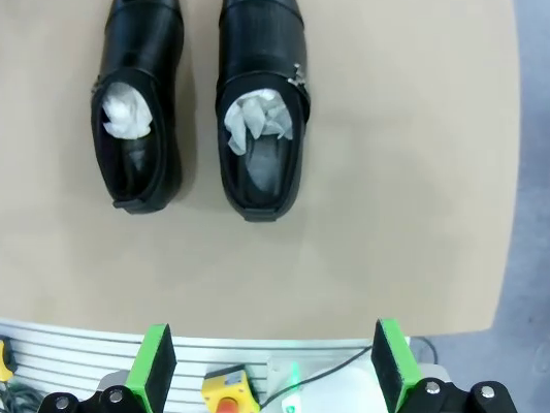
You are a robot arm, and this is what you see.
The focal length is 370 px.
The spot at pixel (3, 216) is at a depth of 39.7 centimeters.
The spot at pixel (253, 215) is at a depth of 31.8 centimeters.
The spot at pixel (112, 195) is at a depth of 30.6 centimeters.
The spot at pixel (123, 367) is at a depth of 58.3 centimeters.
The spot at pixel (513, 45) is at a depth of 37.3 centimeters.
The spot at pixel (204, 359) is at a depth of 58.3 centimeters.
